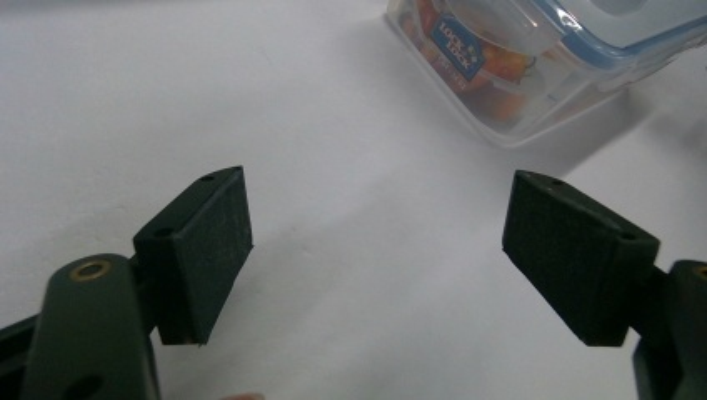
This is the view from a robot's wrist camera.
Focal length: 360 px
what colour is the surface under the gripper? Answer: white, a bit greyish
Is it point (637, 277) or the blue side label near (454, 50) that's farther from the camera? Answer: The blue side label near (454, 50).
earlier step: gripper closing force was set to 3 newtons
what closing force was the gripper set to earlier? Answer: 3 newtons
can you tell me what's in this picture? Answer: a dark two-fingered gripper is open over a pale surface, with a clear plastic container with a label near the top right.
